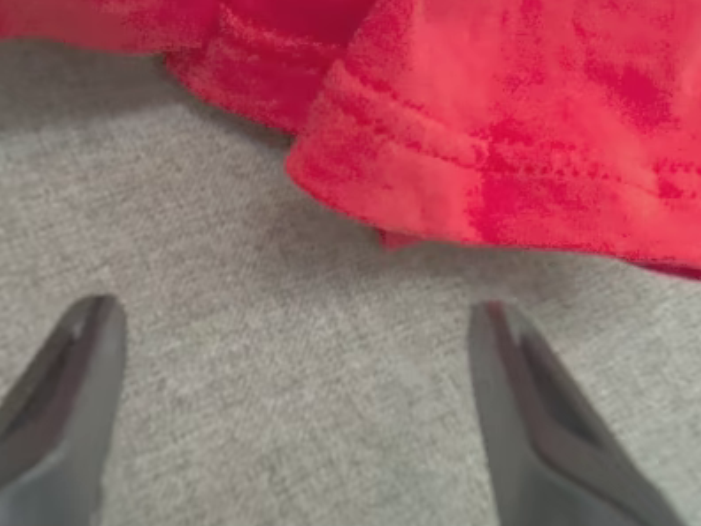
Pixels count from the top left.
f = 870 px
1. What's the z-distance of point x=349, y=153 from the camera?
12.1 cm
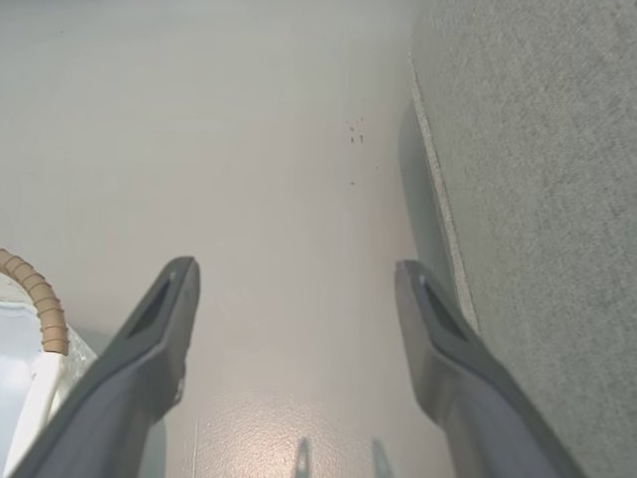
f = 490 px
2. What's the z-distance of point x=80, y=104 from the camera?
48.2 cm
